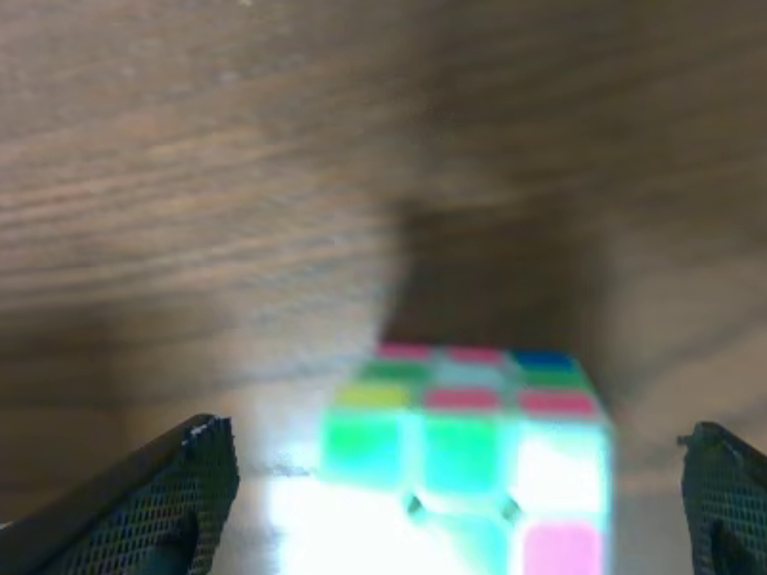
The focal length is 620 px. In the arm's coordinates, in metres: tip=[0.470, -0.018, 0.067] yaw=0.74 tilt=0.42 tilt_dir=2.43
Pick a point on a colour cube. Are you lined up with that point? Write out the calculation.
Colour cube: pixel (467, 442)
Where the gripper would land: (458, 422)
Error right in the picture ≈ 0.002 m
Error up in the picture ≈ -0.003 m
Picture right, in the arm's axes = (cos(yaw), sin(yaw)) = (cos(0.74), sin(0.74)) = (0.738, 0.674)
Picture up, in the arm's axes = (-sin(yaw), cos(yaw)) = (-0.674, 0.738)
Move = error right × picture right + error up × picture up = 0.002 × (0.738, 0.674) + (-0.003) × (-0.674, 0.738) = (0.003, -0.001) m
Goal = tip + move = (0.470, -0.018) + (0.003, -0.001) = (0.473, -0.019) m
Length of the move = √(0.003² + (-0.001)²) = 0.003 m
Lined up (within 0.02 m)? 0.003 < 0.02, so yes
